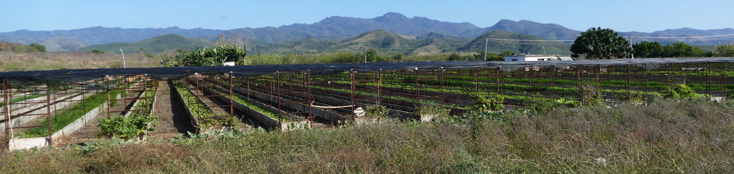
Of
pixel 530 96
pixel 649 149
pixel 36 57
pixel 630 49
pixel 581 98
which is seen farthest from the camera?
pixel 36 57

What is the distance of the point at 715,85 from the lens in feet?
71.9

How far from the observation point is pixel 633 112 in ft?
30.0

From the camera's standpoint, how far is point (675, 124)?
7965mm

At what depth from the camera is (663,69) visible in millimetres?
31297

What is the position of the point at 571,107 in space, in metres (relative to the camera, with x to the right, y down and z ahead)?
(5.30, 0.54, 11.38)

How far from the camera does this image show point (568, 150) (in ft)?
20.4

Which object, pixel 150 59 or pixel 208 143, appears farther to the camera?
pixel 150 59

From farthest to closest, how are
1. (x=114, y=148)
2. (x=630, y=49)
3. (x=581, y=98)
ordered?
(x=630, y=49)
(x=581, y=98)
(x=114, y=148)

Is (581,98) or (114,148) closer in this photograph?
(114,148)

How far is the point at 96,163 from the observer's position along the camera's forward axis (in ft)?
22.1

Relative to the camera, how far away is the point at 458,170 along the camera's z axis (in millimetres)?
5332

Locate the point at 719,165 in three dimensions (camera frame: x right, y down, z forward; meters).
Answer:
(4.14, 0.92, 5.15)

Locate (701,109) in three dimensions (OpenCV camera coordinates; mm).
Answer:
(7209, 487, 9430)

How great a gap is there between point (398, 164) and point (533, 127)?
3145mm

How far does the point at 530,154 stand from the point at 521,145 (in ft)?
1.47

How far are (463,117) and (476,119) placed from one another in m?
2.29

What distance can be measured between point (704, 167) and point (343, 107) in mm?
12919

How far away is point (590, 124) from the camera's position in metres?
7.92

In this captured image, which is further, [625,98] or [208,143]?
[625,98]

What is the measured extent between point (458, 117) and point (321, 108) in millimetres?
6645

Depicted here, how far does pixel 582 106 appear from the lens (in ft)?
36.8

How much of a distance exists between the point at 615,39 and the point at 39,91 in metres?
44.8
